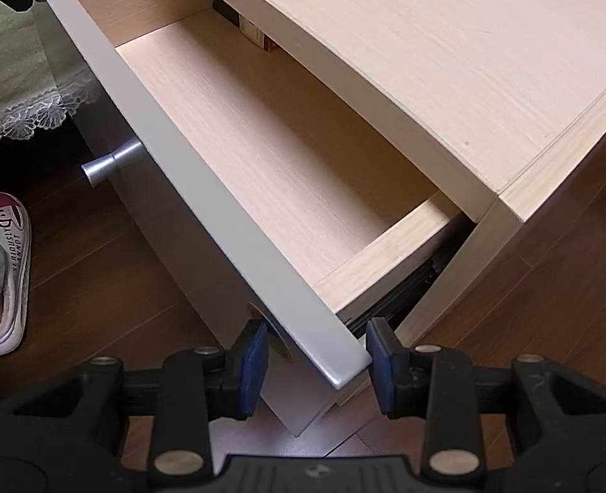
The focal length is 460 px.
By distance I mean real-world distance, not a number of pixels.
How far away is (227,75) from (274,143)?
0.284ft

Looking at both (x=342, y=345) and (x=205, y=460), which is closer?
(x=205, y=460)

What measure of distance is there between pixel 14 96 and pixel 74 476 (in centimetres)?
63.0

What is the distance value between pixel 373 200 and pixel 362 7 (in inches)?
5.44

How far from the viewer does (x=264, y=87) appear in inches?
14.61

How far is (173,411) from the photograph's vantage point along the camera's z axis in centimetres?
7.0

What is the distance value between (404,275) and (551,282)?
24.17 inches

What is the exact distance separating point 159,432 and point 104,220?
26.90 inches

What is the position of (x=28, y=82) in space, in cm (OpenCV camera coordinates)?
(-36.9, -21.1, 51.6)

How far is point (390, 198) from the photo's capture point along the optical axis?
1.082 ft

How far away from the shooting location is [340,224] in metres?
0.318

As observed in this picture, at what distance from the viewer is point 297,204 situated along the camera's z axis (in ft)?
1.057

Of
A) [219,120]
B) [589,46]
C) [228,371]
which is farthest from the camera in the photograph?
[219,120]

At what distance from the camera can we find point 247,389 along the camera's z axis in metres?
0.089

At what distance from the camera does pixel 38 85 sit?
1.740 ft

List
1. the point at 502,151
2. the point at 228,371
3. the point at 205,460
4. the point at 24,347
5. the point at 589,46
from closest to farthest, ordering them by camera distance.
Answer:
the point at 205,460 < the point at 228,371 < the point at 502,151 < the point at 589,46 < the point at 24,347

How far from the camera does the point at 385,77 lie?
206mm

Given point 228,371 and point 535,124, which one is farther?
point 535,124

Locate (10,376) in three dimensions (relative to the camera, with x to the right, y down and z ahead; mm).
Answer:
(-415, 191, 553)

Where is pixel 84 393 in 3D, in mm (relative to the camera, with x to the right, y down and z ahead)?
(-39, 27, 74)

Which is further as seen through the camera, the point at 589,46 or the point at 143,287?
the point at 143,287

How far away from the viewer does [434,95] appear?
0.668 feet

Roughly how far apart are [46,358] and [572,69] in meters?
0.679
